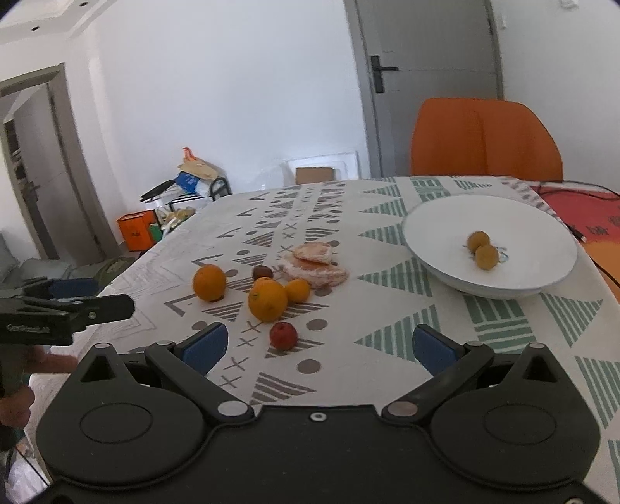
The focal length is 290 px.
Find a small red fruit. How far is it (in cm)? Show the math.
Location: (284, 335)
Edge pixels: (284, 321), (284, 351)
Span in pixels = 351 - 321 = 30 px
Actual span: about 2.5 cm
Distance = focal length * actual span / span in pixels = 290 * 2.5 / 30 = 24.2 cm
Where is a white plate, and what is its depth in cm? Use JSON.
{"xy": [535, 232], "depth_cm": 27.5}
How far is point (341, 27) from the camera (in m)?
1.277
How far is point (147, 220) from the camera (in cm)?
208.0
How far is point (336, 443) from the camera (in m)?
0.047
